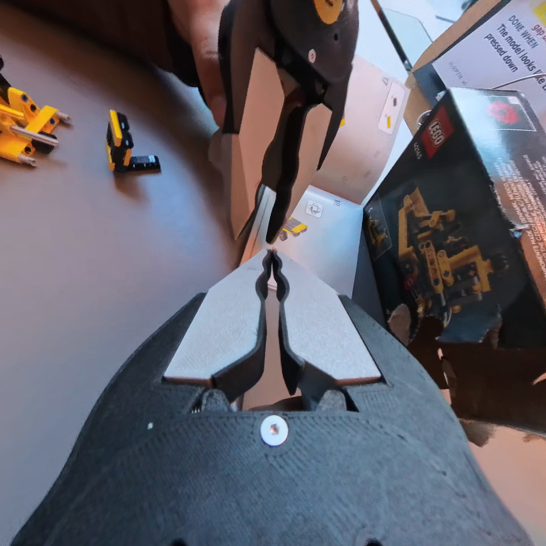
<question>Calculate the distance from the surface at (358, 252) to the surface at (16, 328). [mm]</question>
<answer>258 millimetres</answer>
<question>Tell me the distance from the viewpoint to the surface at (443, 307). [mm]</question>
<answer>136 millimetres</answer>
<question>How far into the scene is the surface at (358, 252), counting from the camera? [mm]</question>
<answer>225 millimetres</answer>
